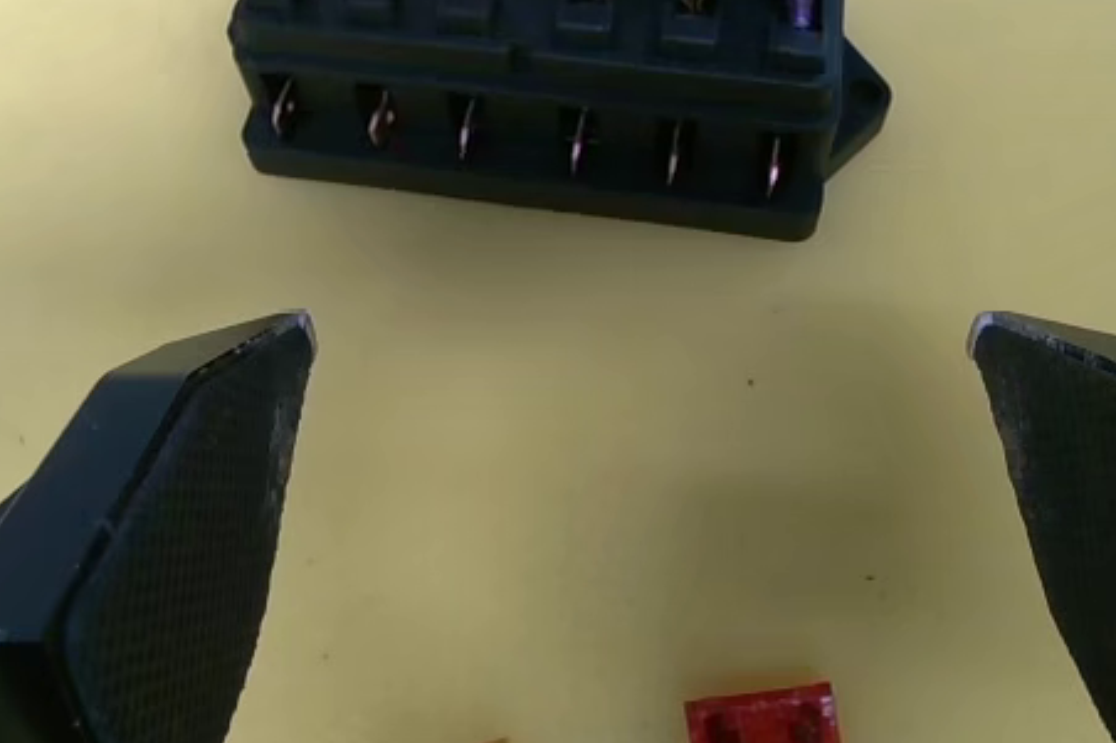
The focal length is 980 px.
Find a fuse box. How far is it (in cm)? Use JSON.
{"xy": [549, 50], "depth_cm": 13.5}
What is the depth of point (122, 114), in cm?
16.5
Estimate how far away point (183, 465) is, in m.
0.070
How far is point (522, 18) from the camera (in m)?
0.138
